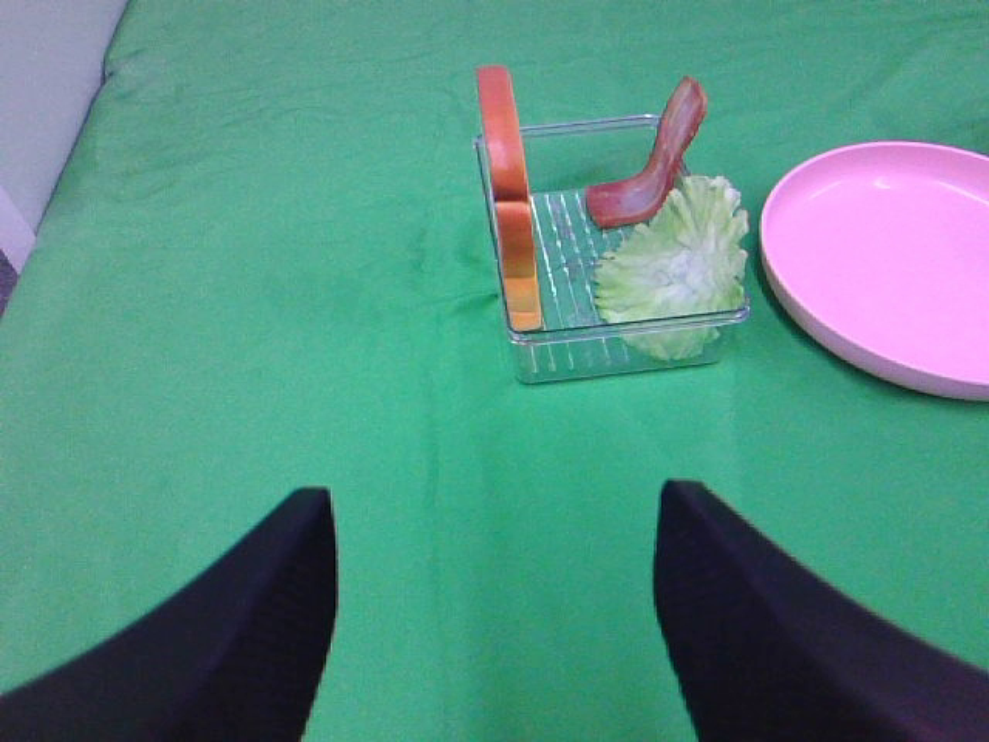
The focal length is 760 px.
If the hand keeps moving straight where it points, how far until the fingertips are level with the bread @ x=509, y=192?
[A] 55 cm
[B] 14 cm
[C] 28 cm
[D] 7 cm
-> [C] 28 cm
